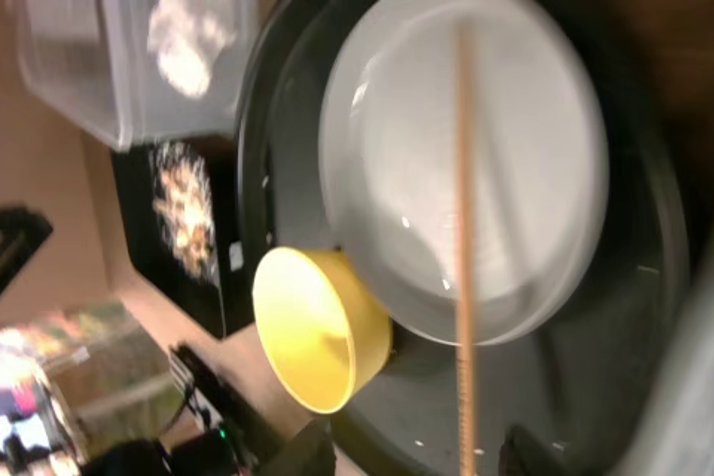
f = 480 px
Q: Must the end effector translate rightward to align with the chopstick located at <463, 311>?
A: Yep
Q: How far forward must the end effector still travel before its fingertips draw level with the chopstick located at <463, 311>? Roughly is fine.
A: 7 in
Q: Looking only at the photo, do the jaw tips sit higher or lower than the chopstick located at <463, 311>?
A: Lower
